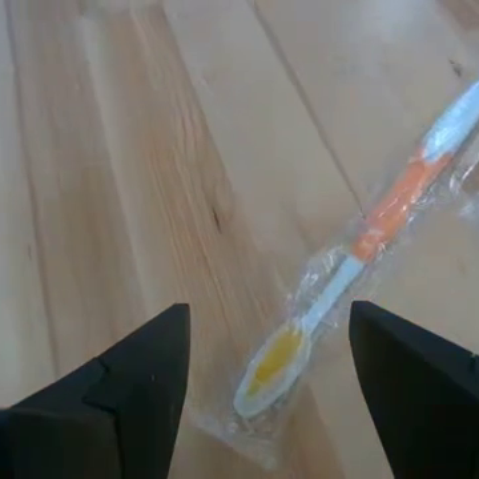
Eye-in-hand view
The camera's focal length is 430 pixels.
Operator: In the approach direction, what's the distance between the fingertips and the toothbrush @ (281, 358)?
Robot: 2.3 centimeters
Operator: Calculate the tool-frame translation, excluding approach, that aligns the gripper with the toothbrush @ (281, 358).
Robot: 0.5 centimeters to the right, 2.8 centimeters down
